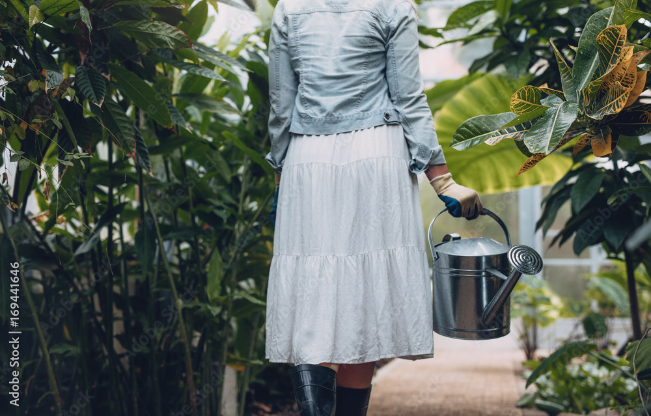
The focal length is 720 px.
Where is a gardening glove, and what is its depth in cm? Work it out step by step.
Pixel: (275, 201)
Endpoints: (272, 228), (278, 172)
Size in the image = √((278 − 272)² + (228 − 172)²) = 56 px
Physical size ≈ 16.7 cm
Distance = focal length × physical size ÷ size in the image = 720 × 16.7 ÷ 56 = 214.7 cm
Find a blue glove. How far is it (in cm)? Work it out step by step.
Pixel: (457, 197)
Endpoints: (433, 178), (478, 215)
Size in the image = √((478 − 433)² + (215 − 178)²) = 58 px
Physical size ≈ 15.6 cm
Distance = focal length × physical size ÷ size in the image = 720 × 15.6 ÷ 58 = 193.7 cm
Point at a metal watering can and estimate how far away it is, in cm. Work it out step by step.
Pixel: (476, 282)
Endpoints: (453, 336), (502, 222)
Size in the image = √((502 − 453)² + (336 − 222)²) = 124 px
Physical size ≈ 32.5 cm
Distance = focal length × physical size ÷ size in the image = 720 × 32.5 ÷ 124 = 188.7 cm
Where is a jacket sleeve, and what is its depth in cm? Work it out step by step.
Pixel: (279, 91)
Endpoints: (279, 8), (279, 172)
Size in the image = 172 − 8 = 164 px
Physical size ≈ 47.9 cm
Distance = focal length × physical size ÷ size in the image = 720 × 47.9 ÷ 164 = 210.3 cm
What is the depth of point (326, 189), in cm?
191.3
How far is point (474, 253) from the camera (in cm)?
186.8
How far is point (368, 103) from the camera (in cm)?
197.7
